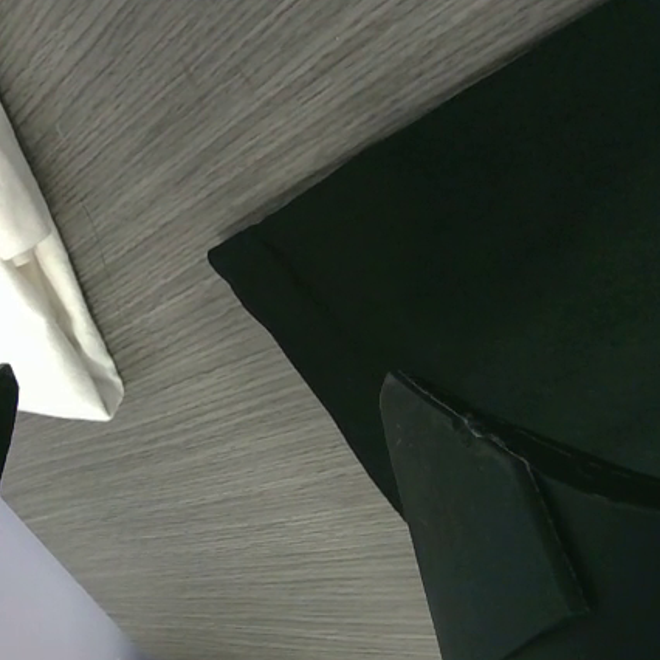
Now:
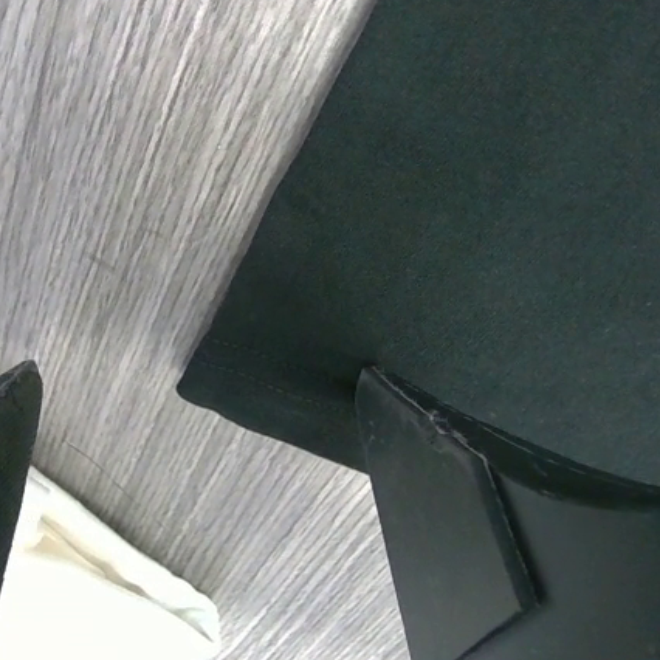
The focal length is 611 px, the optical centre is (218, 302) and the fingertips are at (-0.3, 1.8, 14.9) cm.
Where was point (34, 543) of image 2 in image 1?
[18, 263]
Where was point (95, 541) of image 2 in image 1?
[65, 290]
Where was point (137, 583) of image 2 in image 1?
[79, 340]
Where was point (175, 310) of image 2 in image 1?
[225, 150]
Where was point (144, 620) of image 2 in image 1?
[67, 370]
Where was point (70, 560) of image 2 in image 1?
[37, 292]
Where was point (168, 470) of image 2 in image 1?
[148, 271]
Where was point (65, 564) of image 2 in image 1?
[32, 294]
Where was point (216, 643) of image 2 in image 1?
[110, 419]
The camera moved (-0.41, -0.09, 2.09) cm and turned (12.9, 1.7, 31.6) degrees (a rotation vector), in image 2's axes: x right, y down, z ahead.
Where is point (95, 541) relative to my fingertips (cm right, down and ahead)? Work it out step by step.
In image 1: (65, 290)
Lens distortion: small, but there's too little parallax to triangulate reliably
Depth by eye ≈ 18.5 cm
Right of the camera = (x − centre x) × depth / focal length = (95 − 218) × 18.5 / 611 = -3.7 cm
Down from the camera = (y − centre y) × depth / focal length = (541 − 302) × 18.5 / 611 = 7.2 cm
From the fingertips = (right, down, depth) − fingertips = (-3.7, 7.2, 18.5) − (-0.3, 1.8, 14.9) = (-3.4, 5.4, 3.6) cm
Is that point where the fingertips would close? no
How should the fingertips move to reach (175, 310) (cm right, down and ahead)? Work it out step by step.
In image 1: (225, 150)
Lens distortion: small
Without the rotation = (225, 150) rotated by (-12.9, -1.7, -31.6) degrees = (166, 307)
Shift in x = 166 − 175 = -9 px, too small to triangulate
Depth by eye ≈ 15.0 cm
Right of the camera = (x − centre x) × depth / focal length = (175 − 218) × 15.0 / 611 = -1.1 cm
Down from the camera = (y − centre y) × depth / focal length = (310 − 302) × 15.0 / 611 = 0.2 cm
From the fingertips = (right, down, depth) − fingertips = (-1.1, 0.2, 15.0) − (-0.3, 1.8, 14.9) = (-0.8, -1.6, 0.1) cm
Is that point where the fingertips would close? maybe
